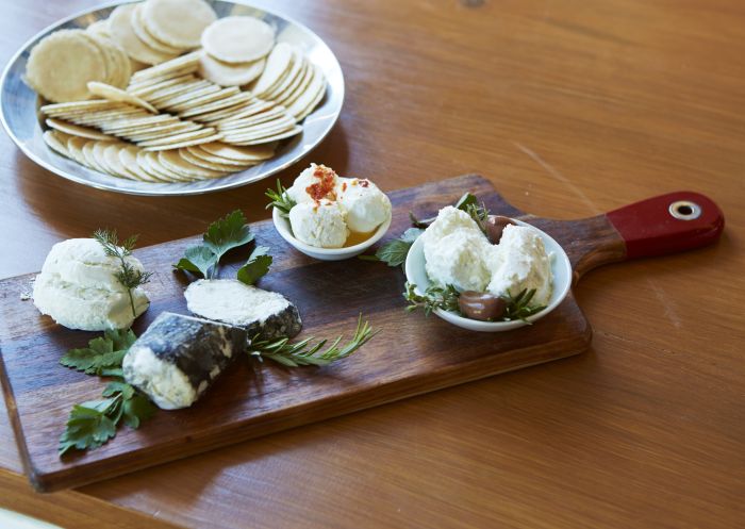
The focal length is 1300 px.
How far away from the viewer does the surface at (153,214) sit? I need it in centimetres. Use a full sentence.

The surface at (153,214) has a depth from the camera of 91.5 cm.

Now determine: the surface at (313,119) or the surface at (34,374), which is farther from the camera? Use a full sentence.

Looking at the surface at (313,119) and the surface at (34,374), the one further back is the surface at (313,119).

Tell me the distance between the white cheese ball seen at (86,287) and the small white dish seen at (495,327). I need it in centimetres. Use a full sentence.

The direct distance between the white cheese ball seen at (86,287) and the small white dish seen at (495,327) works out to 25.0 cm.

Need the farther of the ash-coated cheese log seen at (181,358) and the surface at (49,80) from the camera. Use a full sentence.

Between the ash-coated cheese log seen at (181,358) and the surface at (49,80), the greater distance from the camera belongs to the surface at (49,80).

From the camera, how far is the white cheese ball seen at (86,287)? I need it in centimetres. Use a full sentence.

Looking through the camera, the white cheese ball seen at (86,287) is about 79.2 cm away.

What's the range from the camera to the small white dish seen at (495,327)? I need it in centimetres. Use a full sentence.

The small white dish seen at (495,327) has a depth from the camera of 78.3 cm.

